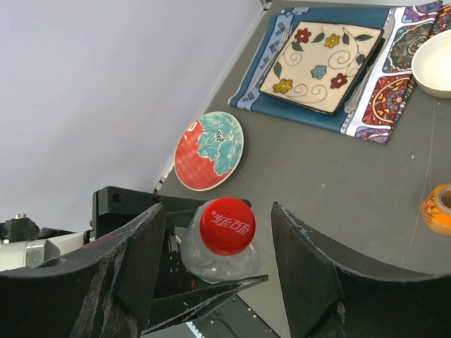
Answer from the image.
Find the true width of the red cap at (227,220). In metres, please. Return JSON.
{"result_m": 0.030}
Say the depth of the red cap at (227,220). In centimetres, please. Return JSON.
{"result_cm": 14.4}
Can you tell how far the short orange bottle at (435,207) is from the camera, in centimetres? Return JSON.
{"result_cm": 36.6}
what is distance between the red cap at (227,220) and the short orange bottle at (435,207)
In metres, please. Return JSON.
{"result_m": 0.359}
